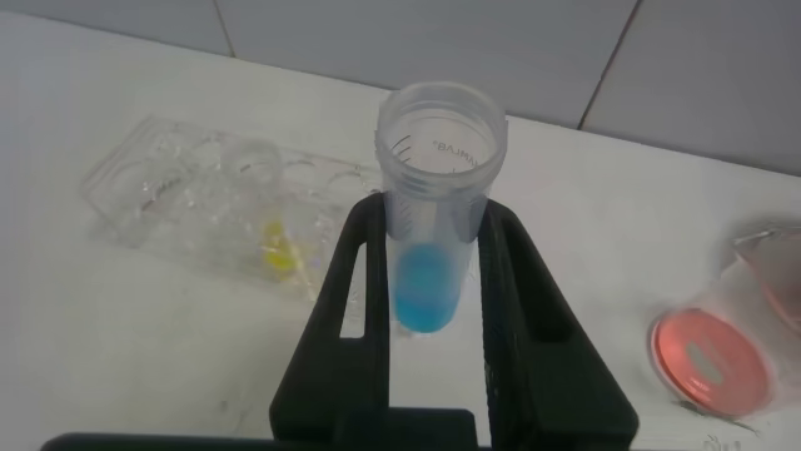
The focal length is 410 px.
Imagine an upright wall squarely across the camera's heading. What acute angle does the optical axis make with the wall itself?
About 36°
